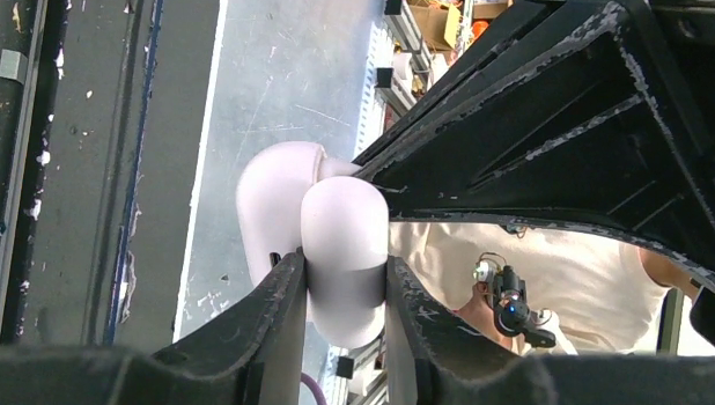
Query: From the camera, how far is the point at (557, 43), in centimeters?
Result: 11.8
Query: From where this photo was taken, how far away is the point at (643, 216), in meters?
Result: 0.145
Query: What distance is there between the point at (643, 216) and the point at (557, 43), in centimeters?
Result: 6.2
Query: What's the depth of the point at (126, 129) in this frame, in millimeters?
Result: 294
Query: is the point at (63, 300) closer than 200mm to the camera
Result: no
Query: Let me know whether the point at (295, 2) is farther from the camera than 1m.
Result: no
